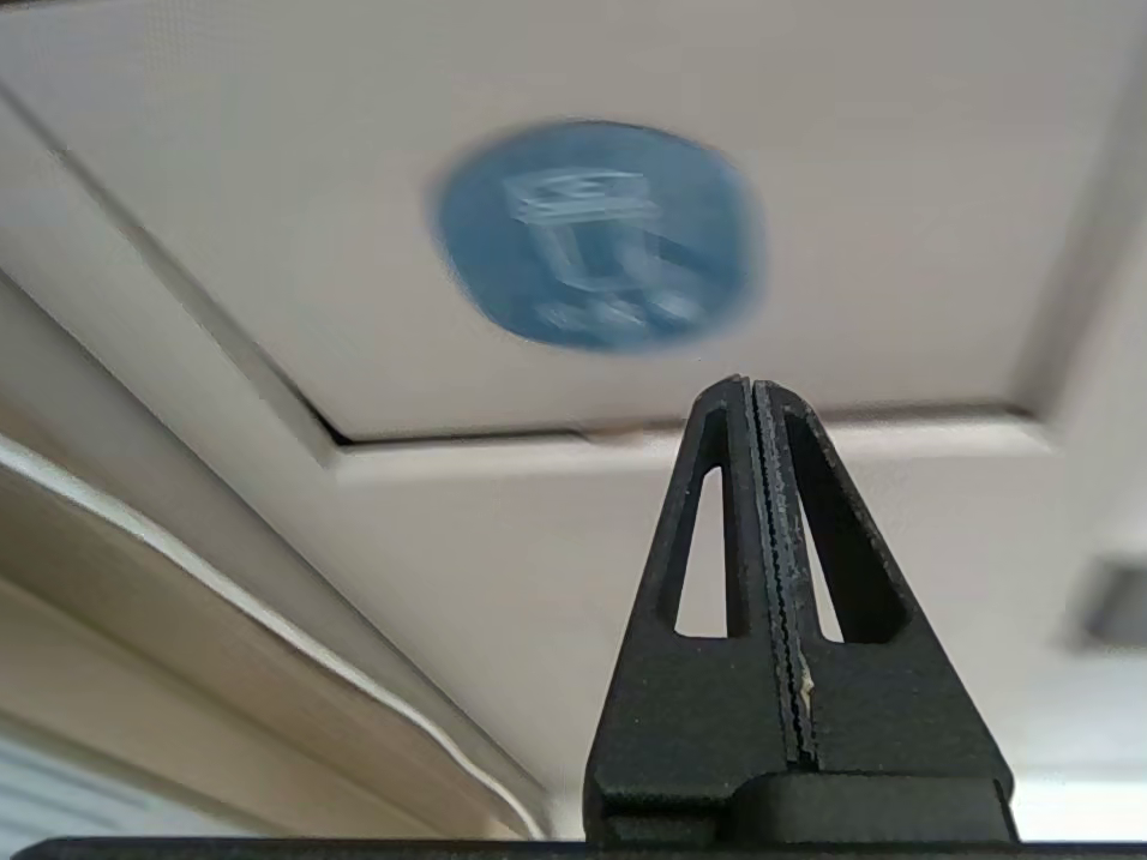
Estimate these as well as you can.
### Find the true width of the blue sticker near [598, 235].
approximately 0.099 meters

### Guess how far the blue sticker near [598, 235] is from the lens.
approximately 0.250 meters

